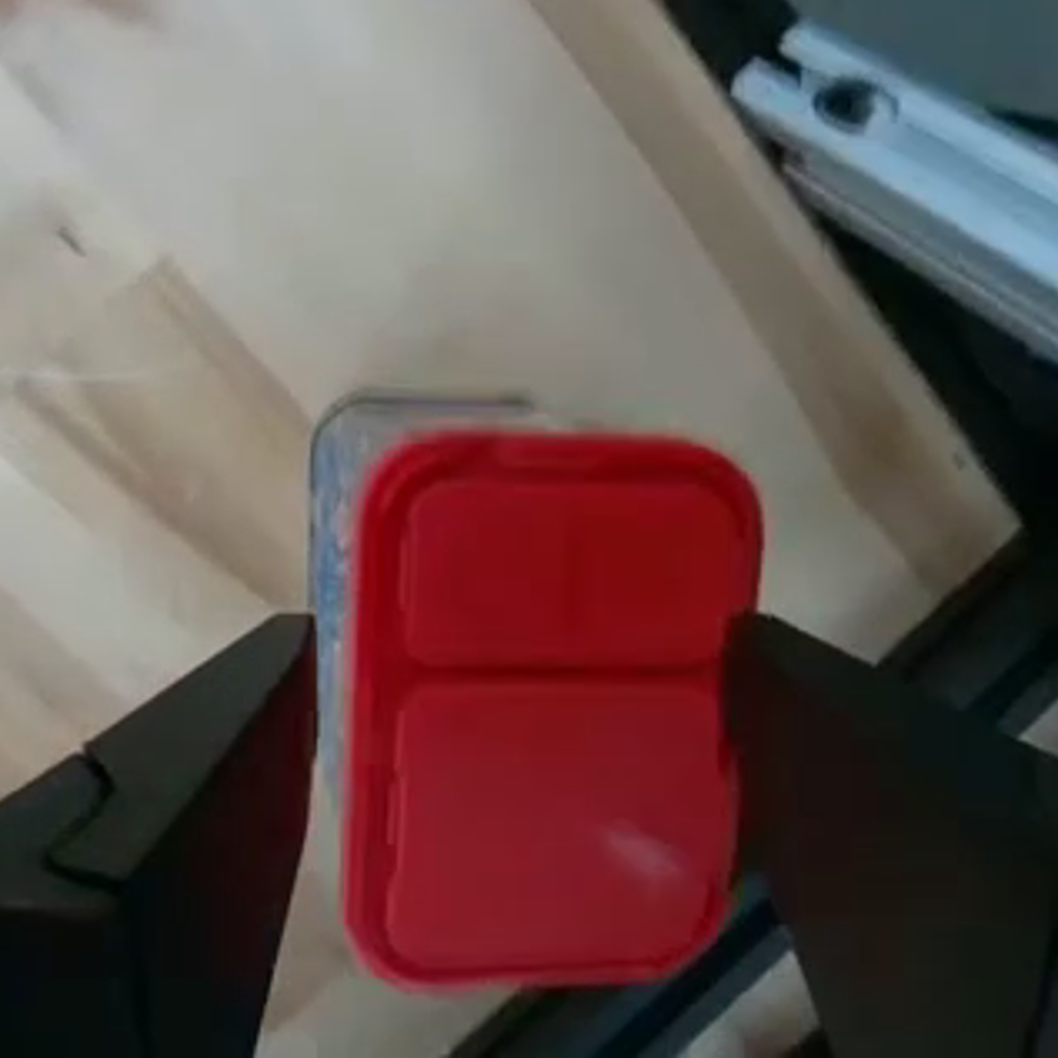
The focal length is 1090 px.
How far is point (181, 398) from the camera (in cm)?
18.9
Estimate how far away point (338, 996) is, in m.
0.209
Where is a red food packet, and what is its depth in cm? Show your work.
Position in the image: (552, 709)
Edges: (537, 987), (558, 430)
Size in the image = √((558 - 537)² + (987 - 430)²) = 557 px
Physical size ≈ 6.6 cm
Depth = focal length × physical size / size in the image = 1090 × 6.6 / 557 = 12.9 cm
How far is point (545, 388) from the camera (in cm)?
20.0
